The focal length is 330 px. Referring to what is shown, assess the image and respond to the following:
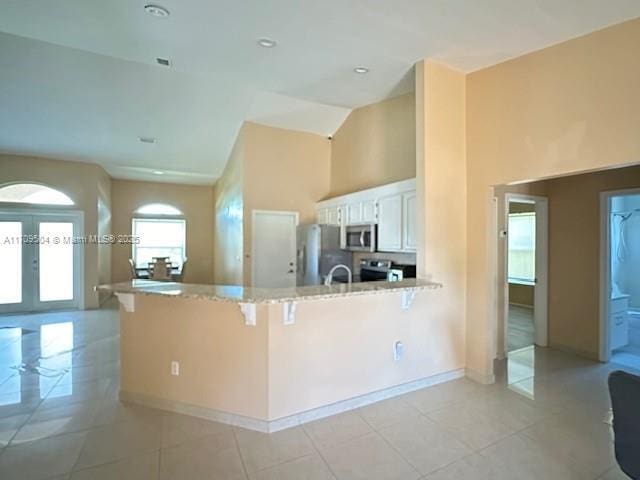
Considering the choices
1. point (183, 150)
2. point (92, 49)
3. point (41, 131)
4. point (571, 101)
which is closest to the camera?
point (571, 101)

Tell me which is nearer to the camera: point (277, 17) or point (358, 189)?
point (277, 17)

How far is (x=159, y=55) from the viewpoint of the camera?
3492mm

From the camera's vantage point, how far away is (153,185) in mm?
9383

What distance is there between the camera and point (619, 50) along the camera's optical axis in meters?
2.53

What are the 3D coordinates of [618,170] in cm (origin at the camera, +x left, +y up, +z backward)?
(-351, 82, -392)

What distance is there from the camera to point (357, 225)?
492 cm

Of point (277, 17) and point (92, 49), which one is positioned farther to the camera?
point (92, 49)

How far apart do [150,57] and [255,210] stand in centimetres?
268

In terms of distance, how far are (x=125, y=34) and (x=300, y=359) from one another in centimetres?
335

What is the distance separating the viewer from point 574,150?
276 cm

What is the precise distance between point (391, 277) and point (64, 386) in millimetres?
3681

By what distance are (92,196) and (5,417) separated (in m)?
5.46

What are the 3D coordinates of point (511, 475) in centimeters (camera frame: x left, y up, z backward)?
(-118, -145, -206)

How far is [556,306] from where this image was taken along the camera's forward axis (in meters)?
4.46

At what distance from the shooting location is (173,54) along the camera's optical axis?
336 centimetres

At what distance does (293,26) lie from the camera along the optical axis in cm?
275

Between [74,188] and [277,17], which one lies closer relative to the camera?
[277,17]

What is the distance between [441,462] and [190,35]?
388cm

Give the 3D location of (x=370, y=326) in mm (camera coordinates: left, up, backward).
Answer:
(-452, -773, -2982)

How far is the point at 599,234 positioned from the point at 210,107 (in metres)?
5.62

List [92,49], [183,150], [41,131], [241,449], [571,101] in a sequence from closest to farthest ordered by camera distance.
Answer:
[241,449] → [571,101] → [92,49] → [41,131] → [183,150]

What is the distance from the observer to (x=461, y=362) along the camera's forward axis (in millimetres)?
3564
